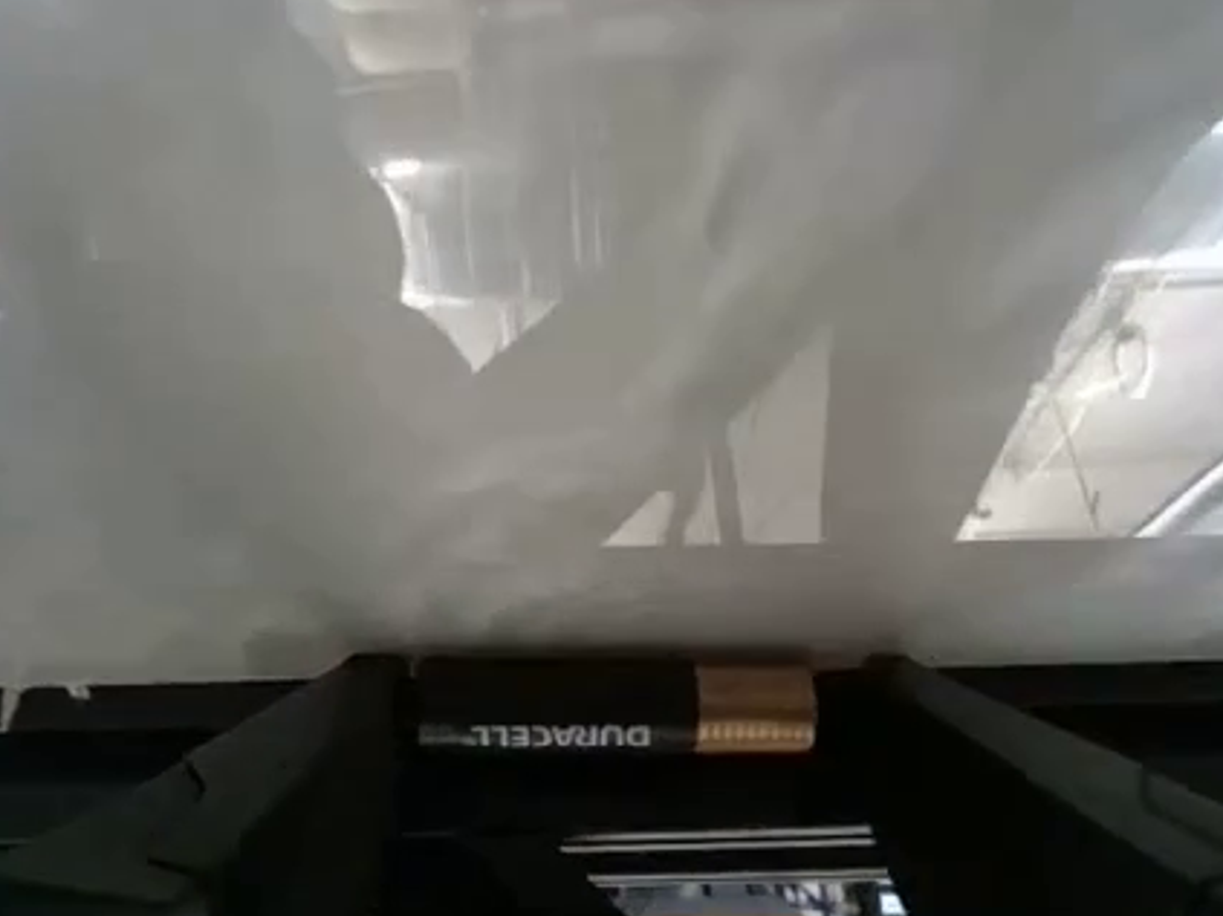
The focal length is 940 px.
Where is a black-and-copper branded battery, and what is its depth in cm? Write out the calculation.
Pixel: (495, 703)
Edge pixels: (417, 703), (813, 708)
Apparent span = √((813 - 417)² + (708 - 703)²) = 396 px
Physical span ≈ 4.3 cm
Depth = focal length × physical span / apparent span = 940 × 4.3 / 396 = 10.2 cm
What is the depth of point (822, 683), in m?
0.108
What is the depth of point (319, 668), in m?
0.108
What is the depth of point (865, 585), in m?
0.096
